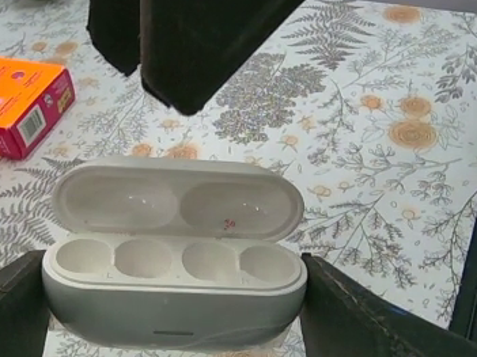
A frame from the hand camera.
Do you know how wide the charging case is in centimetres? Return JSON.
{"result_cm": 6.3}

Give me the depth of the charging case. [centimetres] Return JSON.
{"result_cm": 13.3}

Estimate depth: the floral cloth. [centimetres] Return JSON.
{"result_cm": 50.1}

